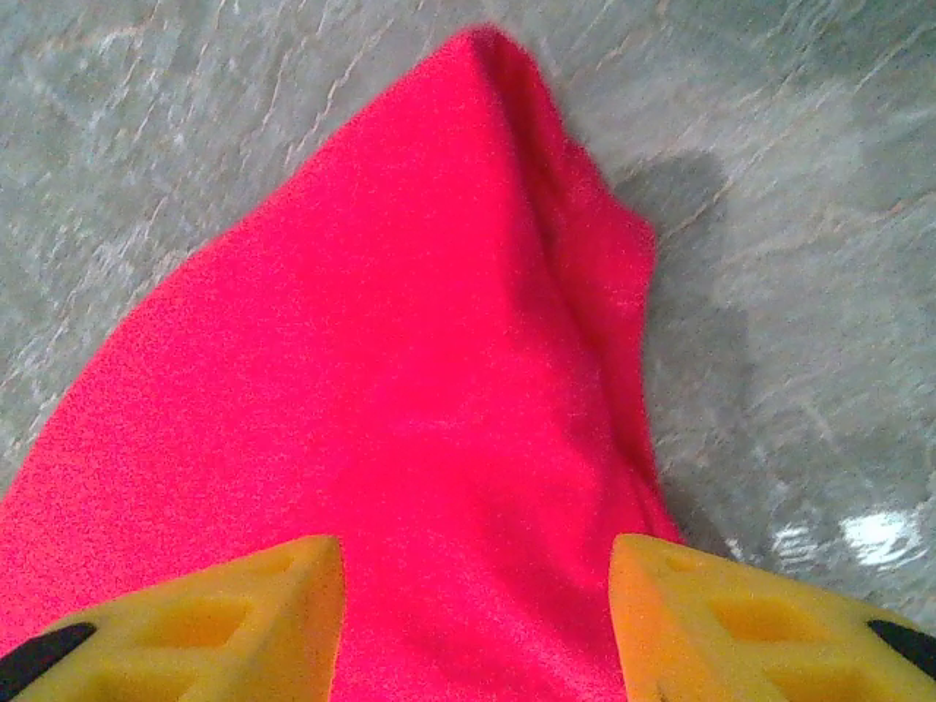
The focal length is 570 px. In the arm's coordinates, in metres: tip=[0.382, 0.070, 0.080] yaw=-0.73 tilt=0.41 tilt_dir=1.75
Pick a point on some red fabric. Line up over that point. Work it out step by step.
Red fabric: pixel (395, 366)
Spot straight below the gripper: (545, 445)
Offset right in the picture: about -0.040 m
Offset up in the picture: about 0.018 m
Picture right, in the arm's axes = (cos(yaw), sin(yaw)) = (cos(-0.73), sin(-0.73)) = (0.745, -0.667)
Picture up, in the arm's axes = (-sin(yaw), cos(yaw)) = (0.667, 0.745)
Move = offset right * picture right + offset up * picture up = -0.040 * (0.745, -0.667) + 0.018 * (0.667, 0.745) = (-0.018, 0.040) m
New position = tip + move = (0.382, 0.070) + (-0.018, 0.040) = (0.364, 0.110) m
Distance to move = sqrt((-0.018)^2 + 0.040^2) = 0.044 m
Lined up before moving (within 0.02 m)? 0.044 >= 0.02, so no
